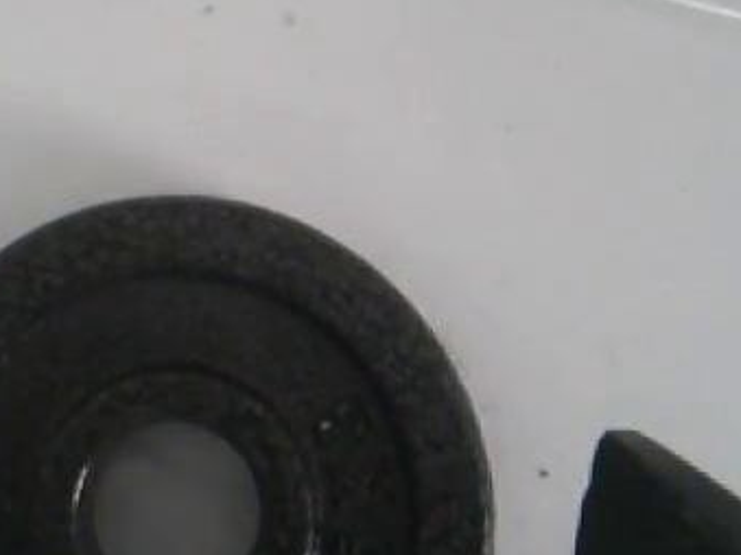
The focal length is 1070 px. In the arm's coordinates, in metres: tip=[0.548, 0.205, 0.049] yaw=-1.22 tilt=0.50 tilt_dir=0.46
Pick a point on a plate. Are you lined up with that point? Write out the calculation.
Plate: pixel (385, 459)
Going straight down, the gripper lands at: (223, 472)
Error right in the picture ≈ 0.022 m
Error up in the picture ≈ 0.003 m
Picture right, in the arm's axes = (cos(yaw), sin(yaw)) = (cos(-1.22), sin(-1.22)) = (0.344, -0.939)
Picture up, in the arm's axes = (-sin(yaw), cos(yaw)) = (0.939, 0.344)
Move = error right × picture right + error up × picture up = 0.022 × (0.344, -0.939) + 0.003 × (0.939, 0.344) = (0.010, -0.020) m
Target = tip + move = (0.548, 0.205) + (0.010, -0.020) = (0.558, 0.185) m
Length of the move = √(0.010² + (-0.020)²) = 0.022 m
Lined up (within 0.02 m)? 0.022 ≥ 0.02, so no
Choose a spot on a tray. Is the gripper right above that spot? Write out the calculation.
Tray: pixel (180, 25)
Going straight down, the gripper lands at: (223, 472)
Error right in the picture ≈ -0.009 m
Error up in the picture ≈ 0.071 m
Picture right, in the arm's axes = (cos(yaw), sin(yaw)) = (cos(-1.22), sin(-1.22)) = (0.344, -0.939)
Picture up, in the arm's axes = (-sin(yaw), cos(yaw)) = (0.939, 0.344)
Move = error right × picture right + error up × picture up = -0.009 × (0.344, -0.939) + 0.071 × (0.939, 0.344) = (0.064, 0.033) m
Target = tip + move = (0.548, 0.205) + (0.064, 0.033) = (0.612, 0.238) m
Length of the move = √(0.064² + 0.033²) = 0.072 m
Lined up (within 0.02 m)? 0.072 ≥ 0.02, so no
